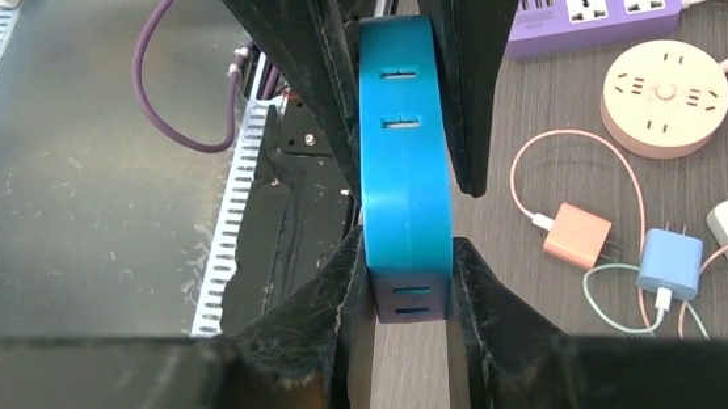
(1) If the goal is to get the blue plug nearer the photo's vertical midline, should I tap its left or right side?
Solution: Right.
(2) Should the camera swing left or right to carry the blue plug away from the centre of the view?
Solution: Left.
